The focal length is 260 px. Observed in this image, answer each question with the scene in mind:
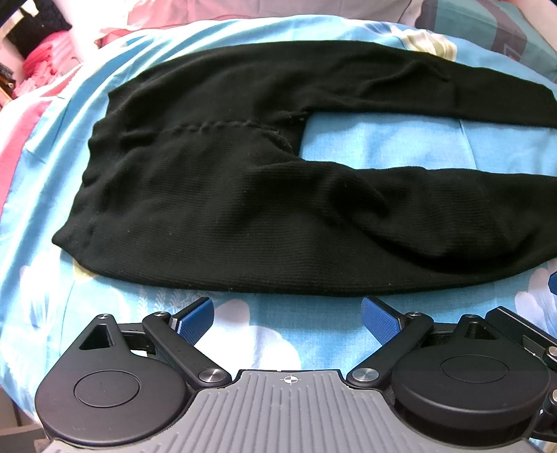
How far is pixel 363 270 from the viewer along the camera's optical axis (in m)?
0.20

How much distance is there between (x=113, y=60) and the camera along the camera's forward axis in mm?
297

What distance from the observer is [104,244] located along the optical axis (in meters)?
0.22

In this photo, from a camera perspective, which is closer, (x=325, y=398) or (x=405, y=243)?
(x=325, y=398)

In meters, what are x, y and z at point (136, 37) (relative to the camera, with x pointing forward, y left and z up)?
(0.332, 0.304, 0.394)

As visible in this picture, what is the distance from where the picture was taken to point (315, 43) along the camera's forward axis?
283 mm

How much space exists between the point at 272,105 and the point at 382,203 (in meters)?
0.16

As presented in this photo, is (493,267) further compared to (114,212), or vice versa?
(114,212)

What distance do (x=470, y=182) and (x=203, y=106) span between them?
28.9cm

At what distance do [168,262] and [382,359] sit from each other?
19.1 centimetres

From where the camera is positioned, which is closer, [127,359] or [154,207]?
[127,359]

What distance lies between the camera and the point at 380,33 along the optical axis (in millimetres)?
295

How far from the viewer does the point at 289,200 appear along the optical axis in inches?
8.28

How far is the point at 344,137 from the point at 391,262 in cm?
14.0

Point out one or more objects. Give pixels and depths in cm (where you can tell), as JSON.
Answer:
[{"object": "blue floral bedsheet", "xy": [383, 146], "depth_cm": 25.0}, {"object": "pink sheet", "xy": [17, 139]}]

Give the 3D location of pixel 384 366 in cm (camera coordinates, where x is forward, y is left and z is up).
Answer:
(6.6, -2.8, -3.9)

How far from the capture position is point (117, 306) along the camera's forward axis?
0.662ft

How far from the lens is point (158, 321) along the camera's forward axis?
0.301 feet
